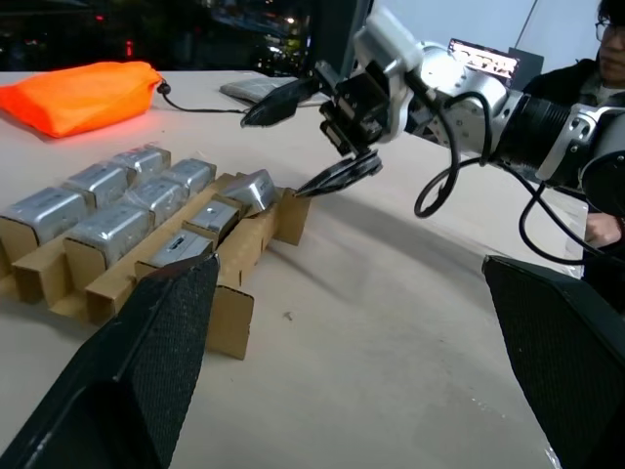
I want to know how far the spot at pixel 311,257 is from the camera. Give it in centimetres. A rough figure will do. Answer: approximately 33 centimetres
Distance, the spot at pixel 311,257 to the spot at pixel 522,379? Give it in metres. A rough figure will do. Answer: approximately 0.25 metres
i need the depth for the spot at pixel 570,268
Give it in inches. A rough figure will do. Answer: approximately 16 inches
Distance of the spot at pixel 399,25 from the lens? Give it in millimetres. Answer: approximately 272 millimetres
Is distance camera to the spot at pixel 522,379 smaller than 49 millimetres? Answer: nope
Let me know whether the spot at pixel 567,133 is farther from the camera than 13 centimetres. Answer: yep
